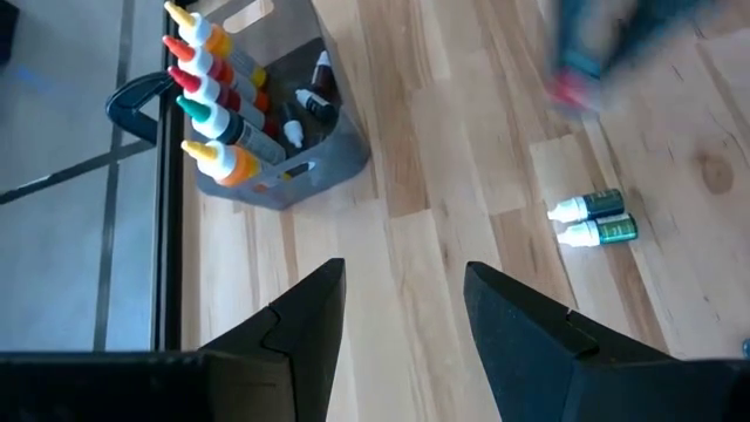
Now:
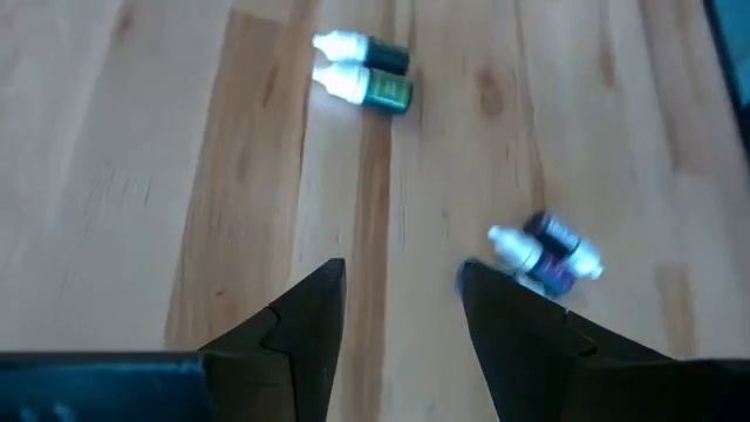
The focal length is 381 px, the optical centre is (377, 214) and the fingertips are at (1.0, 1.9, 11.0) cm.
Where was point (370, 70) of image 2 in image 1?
[596, 223]
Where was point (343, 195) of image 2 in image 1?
[615, 312]
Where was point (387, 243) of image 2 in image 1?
[664, 338]
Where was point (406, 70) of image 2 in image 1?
[623, 205]
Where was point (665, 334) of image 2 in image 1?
out of view
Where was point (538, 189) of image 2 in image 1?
out of view
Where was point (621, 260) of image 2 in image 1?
out of view
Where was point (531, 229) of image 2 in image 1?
out of view
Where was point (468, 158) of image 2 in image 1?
[714, 242]
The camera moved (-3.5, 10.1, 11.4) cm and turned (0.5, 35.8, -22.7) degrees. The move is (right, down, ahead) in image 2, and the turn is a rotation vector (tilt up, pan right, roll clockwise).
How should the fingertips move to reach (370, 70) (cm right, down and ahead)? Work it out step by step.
Match in image 1: (596, 223)
Lens distortion: small
With the camera's turn undone = (596, 223) rotated by (-0.5, -35.8, 22.7) degrees = (325, 254)
Disparity in y = 254 - 70 = 184 px
Pixels from centre = 254 - 214 = 40 px
Depth = (focal length × move down - pixels from centre × move ahead) / disparity = (381 × 10.1 - 40 × 11.4) / 184 = (3848.1 - 456) / 184 = 3392.1 / 184 = 18.4 cm
Right of the camera = (x - centre x) × depth / focal length = (370 - 377) × 18.4 / 381 = -0.3 cm
Down from the camera = (y - centre y) × depth / focal length = (70 - 214) × 18.4 / 381 = -7.0 cm
Offset = (right, down, depth) - fingertips = (-0.3, -7.0, 18.4) - (1.0, 1.9, 11.0) = (-1.3, -8.9, 7.4) cm
Between the fingers? no
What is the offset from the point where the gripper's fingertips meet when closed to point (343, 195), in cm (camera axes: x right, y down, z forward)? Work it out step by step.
Match in image 1: (615, 312)
Lens distortion: small
With the camera's turn undone = (615, 312) rotated by (-0.5, -35.8, 22.7) degrees = (309, 333)
Disparity in y = 333 - 195 = 138 px
Pixels from centre = 333 - 214 = 119 px
Depth = (focal length × move down - pixels from centre × move ahead) / disparity = (381 × 10.1 - 119 × 11.4) / 138 = (3848.1 - 1356.6) / 138 = 2491.5 / 138 = 18.1 cm
Right of the camera = (x - centre x) × depth / focal length = (343 - 377) × 18.1 / 381 = -1.6 cm
Down from the camera = (y - centre y) × depth / focal length = (195 - 214) × 18.1 / 381 = -0.9 cm
Offset = (right, down, depth) - fingertips = (-1.6, -0.9, 18.1) - (1.0, 1.9, 11.0) = (-2.6, -2.8, 7.1) cm
Between the fingers? no
